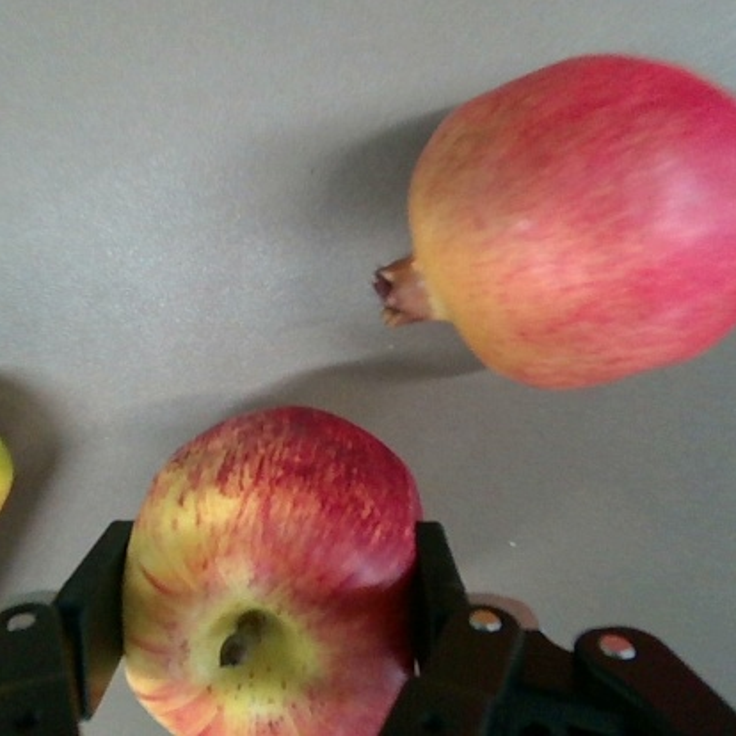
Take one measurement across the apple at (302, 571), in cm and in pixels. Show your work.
Physical span ≈ 5.6 cm
Opposite edges: (125, 571), (411, 571)
Span in the image = 411 - 125 = 286 px
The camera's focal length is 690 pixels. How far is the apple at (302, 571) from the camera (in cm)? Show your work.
Depth = focal length × physical span / span in the image = 690 × 5.6 / 286 = 13.5 cm
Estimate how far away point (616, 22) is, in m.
0.18
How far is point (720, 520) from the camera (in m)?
0.20
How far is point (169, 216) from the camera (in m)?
0.20
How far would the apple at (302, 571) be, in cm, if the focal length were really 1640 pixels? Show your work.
Depth = focal length × physical span / span in the image = 1640 × 5.6 / 286 = 32.1 cm
